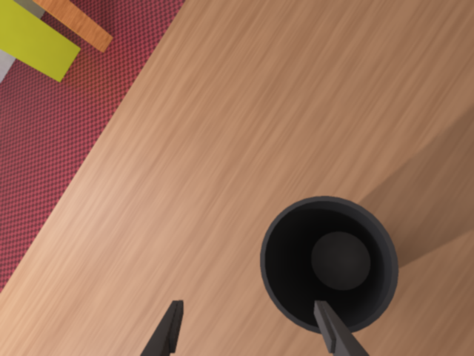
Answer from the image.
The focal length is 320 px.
sideways move needed to align with the cup @ (329, 262)?
Answer: 7.3 cm right
Could you tell me how far to the left or right the surface at (266, 317) is from the fingers?
Answer: 2.2 cm right
How far is the cup @ (329, 262) in front of your fingers, counting only the direction they point?
Answer: About 10.6 cm
From fingertips to the surface at (178, 20), what's the distance?
Answer: About 36.9 cm
Give me the side offset to the surface at (302, 88), measured from the fingertips.
Answer: 6.2 cm right
How much further along its pointing direction must the tool tip go to reach the level of the surface at (302, 88)?
Answer: About 19.5 cm
How much up or down, in gripper terms, separates the jaws' aim from the surface at (302, 88)?
Answer: 10.2 cm up
